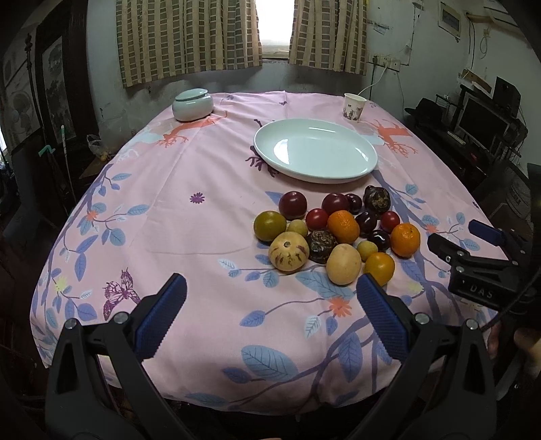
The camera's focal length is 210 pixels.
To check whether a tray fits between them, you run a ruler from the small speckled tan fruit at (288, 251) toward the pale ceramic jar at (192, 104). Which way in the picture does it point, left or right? left
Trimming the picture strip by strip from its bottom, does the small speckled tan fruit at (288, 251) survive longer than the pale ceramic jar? no
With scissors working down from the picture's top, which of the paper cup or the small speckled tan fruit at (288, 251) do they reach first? the paper cup
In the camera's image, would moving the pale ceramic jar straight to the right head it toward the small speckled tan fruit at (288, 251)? yes
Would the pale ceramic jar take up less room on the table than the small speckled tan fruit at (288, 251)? no
